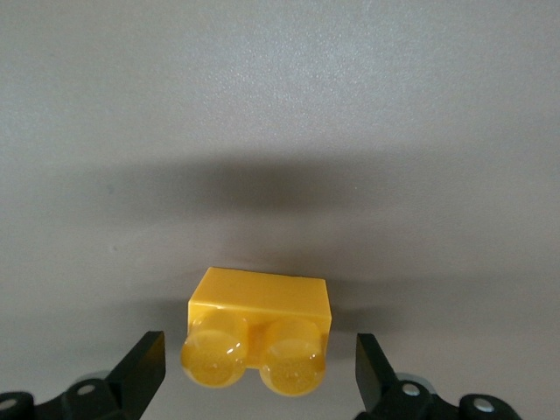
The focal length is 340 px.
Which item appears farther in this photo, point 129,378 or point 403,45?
point 403,45

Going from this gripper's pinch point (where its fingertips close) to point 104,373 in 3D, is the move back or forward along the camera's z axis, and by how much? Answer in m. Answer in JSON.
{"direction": "forward", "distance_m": 0.028}

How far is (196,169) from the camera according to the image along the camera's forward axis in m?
0.17

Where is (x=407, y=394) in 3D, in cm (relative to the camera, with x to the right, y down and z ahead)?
(3.8, 5.5, 10.3)

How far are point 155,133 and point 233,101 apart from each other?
0.04 m

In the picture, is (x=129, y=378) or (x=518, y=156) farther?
(x=518, y=156)

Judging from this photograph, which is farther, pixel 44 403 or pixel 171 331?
pixel 171 331

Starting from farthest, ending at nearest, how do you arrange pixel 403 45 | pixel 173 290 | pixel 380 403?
1. pixel 173 290
2. pixel 403 45
3. pixel 380 403

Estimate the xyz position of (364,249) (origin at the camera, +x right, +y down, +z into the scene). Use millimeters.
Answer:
(42, 18, 174)

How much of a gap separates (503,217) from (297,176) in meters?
0.10

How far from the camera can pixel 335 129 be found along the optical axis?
0.524ft

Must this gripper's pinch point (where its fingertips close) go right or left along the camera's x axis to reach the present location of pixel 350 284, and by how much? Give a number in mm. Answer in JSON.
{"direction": "right", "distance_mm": 46}

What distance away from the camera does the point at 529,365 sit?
0.19 metres

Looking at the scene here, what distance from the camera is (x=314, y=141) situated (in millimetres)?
161

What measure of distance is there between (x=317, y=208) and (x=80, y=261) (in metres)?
0.13

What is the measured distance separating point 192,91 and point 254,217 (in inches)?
2.61

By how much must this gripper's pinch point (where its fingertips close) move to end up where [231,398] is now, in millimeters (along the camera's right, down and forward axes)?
(-20, 46, 34)

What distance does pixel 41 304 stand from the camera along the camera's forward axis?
0.605ft

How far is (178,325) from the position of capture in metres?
0.19

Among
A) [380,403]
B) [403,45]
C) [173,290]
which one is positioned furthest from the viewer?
[173,290]

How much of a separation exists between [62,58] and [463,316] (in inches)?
9.33

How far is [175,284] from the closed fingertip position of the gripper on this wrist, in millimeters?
55

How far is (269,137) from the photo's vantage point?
161mm

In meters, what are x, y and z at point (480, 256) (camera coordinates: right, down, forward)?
(0.102, 0.022, 0.174)

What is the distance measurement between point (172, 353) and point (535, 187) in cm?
20.9

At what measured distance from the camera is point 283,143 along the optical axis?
162mm

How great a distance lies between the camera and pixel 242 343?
0.14 meters
